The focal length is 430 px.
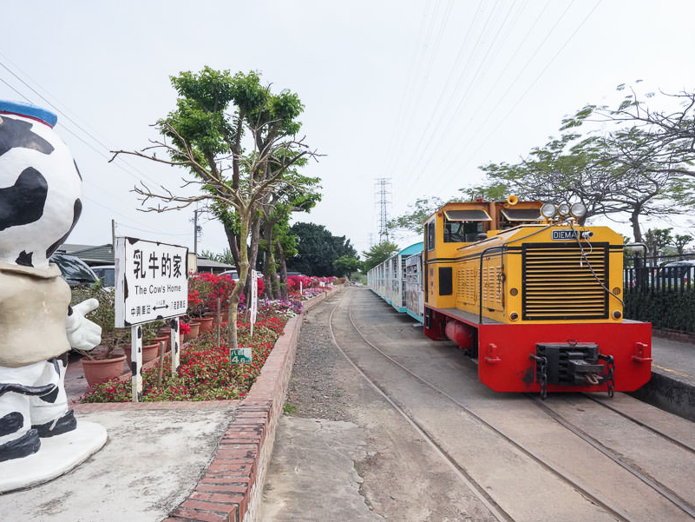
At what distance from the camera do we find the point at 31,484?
92.8 inches

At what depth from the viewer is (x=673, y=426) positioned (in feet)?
15.6

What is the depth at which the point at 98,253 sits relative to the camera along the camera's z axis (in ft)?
55.4

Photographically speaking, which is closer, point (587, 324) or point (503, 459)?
point (503, 459)

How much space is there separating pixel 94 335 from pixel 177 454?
1.22 meters

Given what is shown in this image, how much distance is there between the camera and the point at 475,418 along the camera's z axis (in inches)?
199

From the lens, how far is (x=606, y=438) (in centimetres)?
443

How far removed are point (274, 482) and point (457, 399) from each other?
10.4 feet

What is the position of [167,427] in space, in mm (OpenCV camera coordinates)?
(-1374, 1272, 3273)

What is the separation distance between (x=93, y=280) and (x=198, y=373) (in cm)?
522

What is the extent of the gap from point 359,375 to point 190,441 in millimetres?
4435

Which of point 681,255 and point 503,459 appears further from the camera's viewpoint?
point 681,255

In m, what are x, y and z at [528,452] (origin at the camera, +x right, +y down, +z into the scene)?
(1.66, 1.76, 4.07)

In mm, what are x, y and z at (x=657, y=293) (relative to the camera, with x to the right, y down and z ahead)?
(6663, 692, 9621)

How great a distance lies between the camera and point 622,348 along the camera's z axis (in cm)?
557

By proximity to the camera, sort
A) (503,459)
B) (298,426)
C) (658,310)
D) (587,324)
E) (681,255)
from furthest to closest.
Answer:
(658,310)
(681,255)
(587,324)
(298,426)
(503,459)

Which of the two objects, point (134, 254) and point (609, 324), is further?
point (609, 324)

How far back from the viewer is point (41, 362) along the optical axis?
2688 mm

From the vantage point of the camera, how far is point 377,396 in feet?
19.6

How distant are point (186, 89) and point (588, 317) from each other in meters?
10.1

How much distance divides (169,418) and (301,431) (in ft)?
4.96

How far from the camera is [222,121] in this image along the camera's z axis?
436 inches

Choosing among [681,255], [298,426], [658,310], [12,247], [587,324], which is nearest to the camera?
[12,247]
